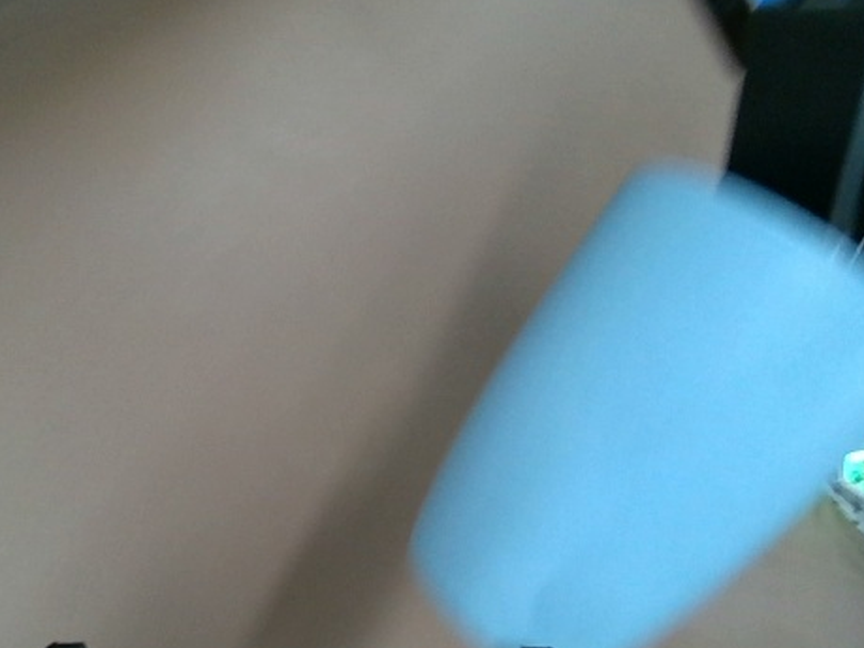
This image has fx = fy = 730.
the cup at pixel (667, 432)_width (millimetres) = 88
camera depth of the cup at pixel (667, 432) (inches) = 7.3
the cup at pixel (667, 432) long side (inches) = 6.3
